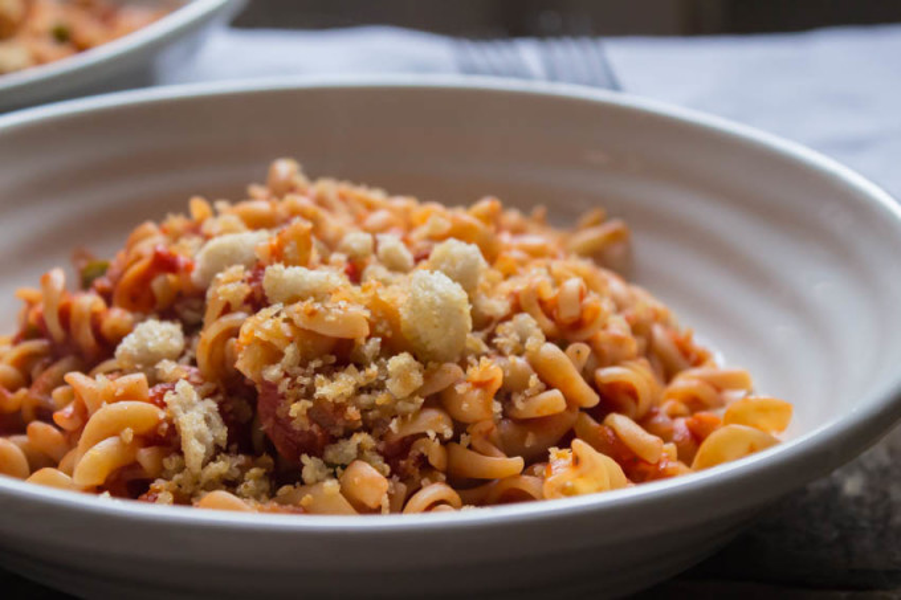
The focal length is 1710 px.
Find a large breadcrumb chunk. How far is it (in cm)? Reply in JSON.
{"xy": [196, 424], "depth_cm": 36.5}
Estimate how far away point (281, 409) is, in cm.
36.4
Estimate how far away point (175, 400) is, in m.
0.369
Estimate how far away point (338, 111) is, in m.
0.471
